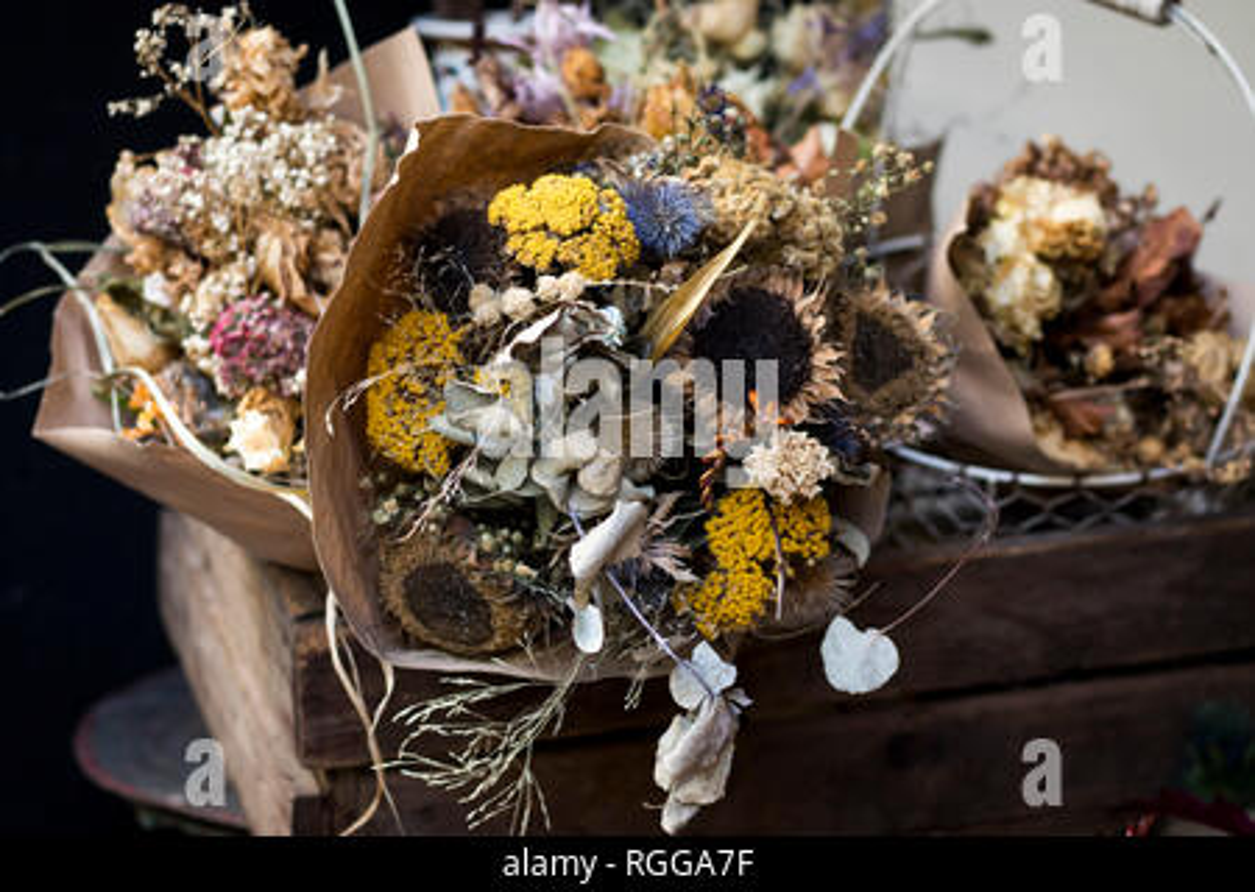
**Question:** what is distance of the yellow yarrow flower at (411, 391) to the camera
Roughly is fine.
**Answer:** Roughly 939 millimeters from the viewpoint.

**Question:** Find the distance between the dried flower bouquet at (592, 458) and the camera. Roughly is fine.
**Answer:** I'd say 890 millimeters.

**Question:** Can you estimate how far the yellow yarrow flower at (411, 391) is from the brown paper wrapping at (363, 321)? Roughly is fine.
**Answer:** 41 millimeters or so.

